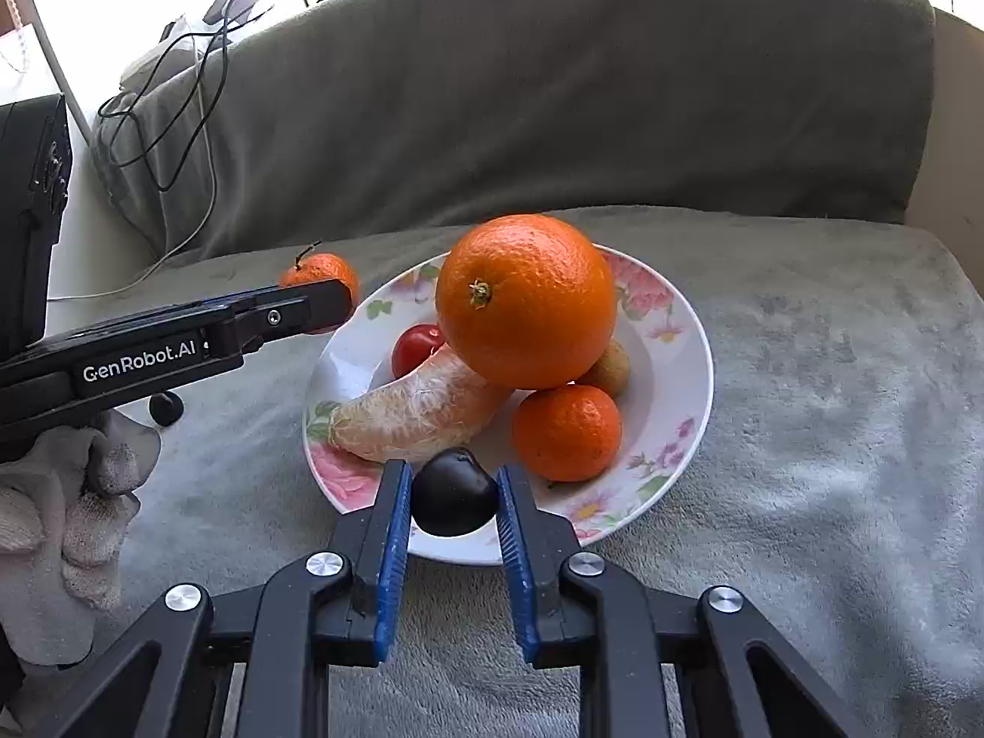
Operator: To stack the smaller orange mandarin located at x=567, y=431 on top of the peeled pale citrus segment, which way across the picture must the smaller orange mandarin located at x=567, y=431 be moved, left or right?
Robot: Left.
Operator: Would moving the small brownish-yellow round fruit located at x=610, y=370 a bit to the right, as the camera sees it, bring it sideways closer to the peeled pale citrus segment?
Robot: No.
Operator: From the camera's angle, does the red cherry tomato located at x=416, y=346 head right if it's pushed at the smaller orange mandarin located at x=567, y=431?
Robot: Yes.
